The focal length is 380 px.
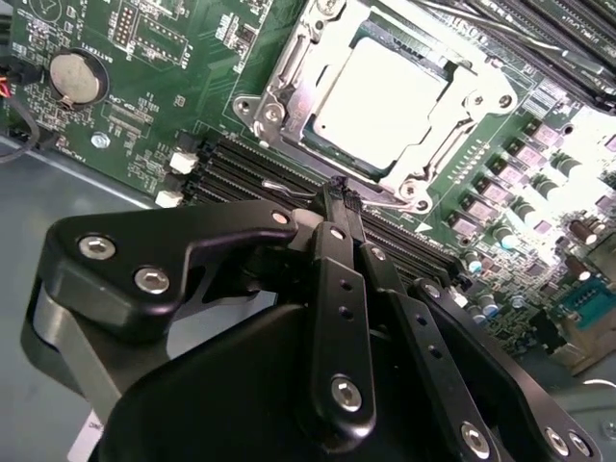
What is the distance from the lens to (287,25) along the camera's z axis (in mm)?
147

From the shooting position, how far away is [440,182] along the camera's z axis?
0.582 ft

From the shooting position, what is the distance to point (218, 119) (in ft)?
0.55

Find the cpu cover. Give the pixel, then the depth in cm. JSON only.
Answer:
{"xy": [290, 89], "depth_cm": 15.5}

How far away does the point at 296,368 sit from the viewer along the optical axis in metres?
0.07

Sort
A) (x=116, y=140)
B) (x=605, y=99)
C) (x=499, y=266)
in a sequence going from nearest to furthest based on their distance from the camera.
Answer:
(x=605, y=99) < (x=116, y=140) < (x=499, y=266)

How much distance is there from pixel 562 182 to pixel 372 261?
4.54 inches

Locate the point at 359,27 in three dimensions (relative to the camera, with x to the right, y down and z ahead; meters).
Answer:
(0.020, -0.076, 0.142)

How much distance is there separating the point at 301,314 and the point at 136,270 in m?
0.04

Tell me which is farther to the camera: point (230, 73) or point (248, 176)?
point (248, 176)

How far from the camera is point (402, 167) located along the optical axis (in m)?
0.17

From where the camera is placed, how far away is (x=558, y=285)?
204 millimetres

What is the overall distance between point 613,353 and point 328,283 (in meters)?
0.18

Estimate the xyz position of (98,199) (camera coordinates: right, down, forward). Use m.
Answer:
(-0.096, -0.014, 0.174)

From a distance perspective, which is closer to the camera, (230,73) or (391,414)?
(391,414)

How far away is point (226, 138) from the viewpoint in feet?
0.56

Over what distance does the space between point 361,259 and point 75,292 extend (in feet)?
0.26

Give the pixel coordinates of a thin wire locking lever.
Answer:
(281, 188)

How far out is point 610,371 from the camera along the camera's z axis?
183 mm

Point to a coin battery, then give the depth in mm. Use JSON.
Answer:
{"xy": [77, 77], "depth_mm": 155}
